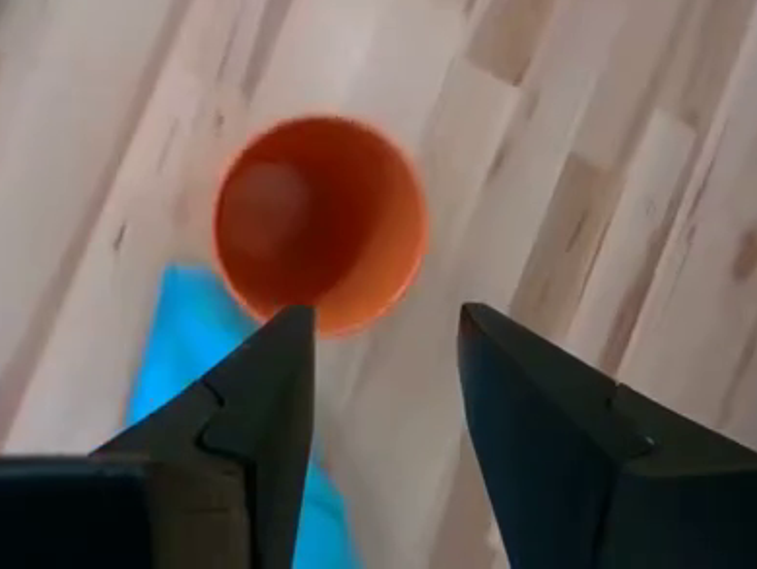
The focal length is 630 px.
The horizontal offset in the image from the tool tip to the orange cup is 0.02 metres to the left.
In the gripper's forward direction, the gap from the tips to the orange cup measures 0.20 metres.
Along the tool axis, the blue cloth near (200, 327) sits beyond the tool tip by 0.17 metres.
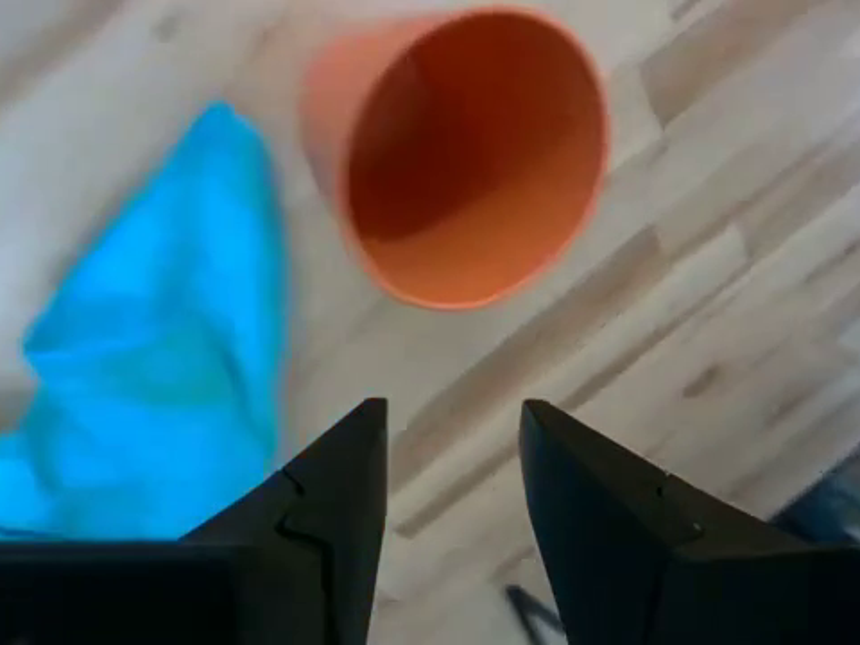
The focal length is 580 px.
The horizontal offset in the image from the tool tip to the light-blue cloth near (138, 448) is 0.11 metres to the left.
In the gripper's forward direction, the gap from the tips to the orange cup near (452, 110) measures 0.14 metres.
Along the tool axis, the light-blue cloth sits beyond the tool tip by 0.09 metres.
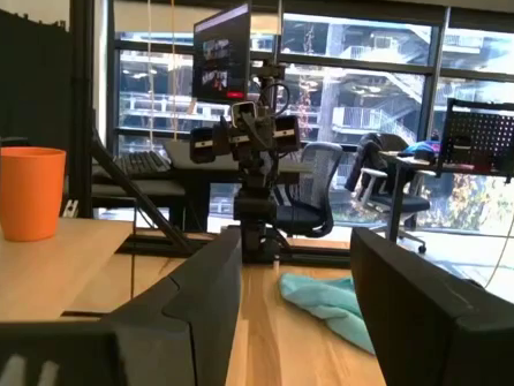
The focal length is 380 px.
The horizontal offset in the image from the tool tip to the orange cup is 0.27 metres to the left.
In the gripper's forward direction, the gap from the tips to the orange cup measures 0.29 metres.
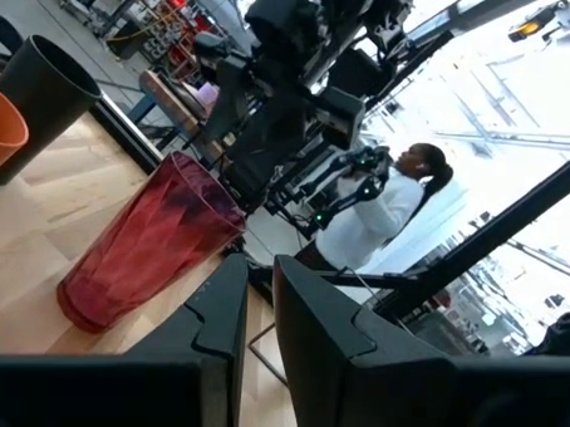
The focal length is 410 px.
The horizontal offset in the image from the tool tip to the mid-sized black plastic cup is 0.16 metres to the left.
In the gripper's forward direction, the gap from the tips to the mid-sized black plastic cup measures 0.25 metres.
